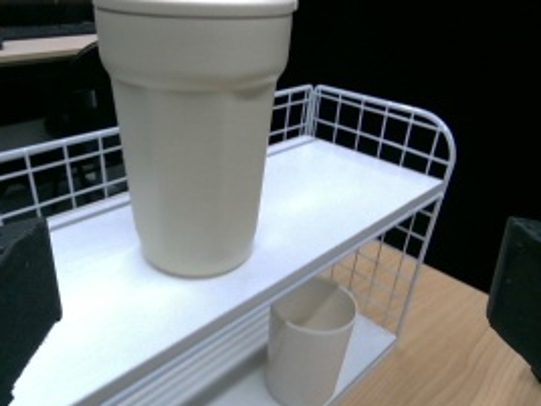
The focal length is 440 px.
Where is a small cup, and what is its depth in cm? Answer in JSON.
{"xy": [307, 342], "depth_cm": 33.9}
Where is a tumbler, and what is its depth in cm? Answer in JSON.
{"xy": [194, 142], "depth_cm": 20.1}
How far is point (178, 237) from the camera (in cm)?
23.1
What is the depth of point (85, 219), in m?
0.299
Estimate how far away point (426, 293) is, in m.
0.569
